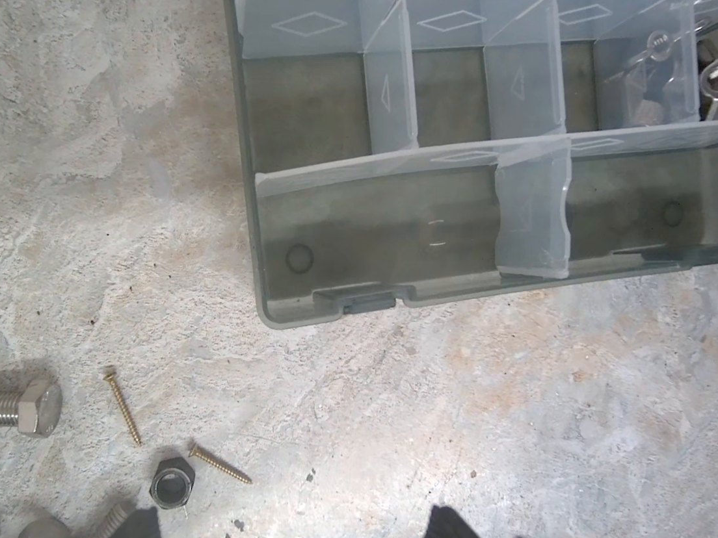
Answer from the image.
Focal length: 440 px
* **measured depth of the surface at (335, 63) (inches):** 9.7
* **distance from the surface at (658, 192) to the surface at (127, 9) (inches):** 13.0
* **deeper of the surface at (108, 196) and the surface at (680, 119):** surface at (680, 119)
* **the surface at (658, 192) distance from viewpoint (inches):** 12.1
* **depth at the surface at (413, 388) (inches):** 10.4
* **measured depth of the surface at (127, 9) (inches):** 8.5
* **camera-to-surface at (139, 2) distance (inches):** 8.5
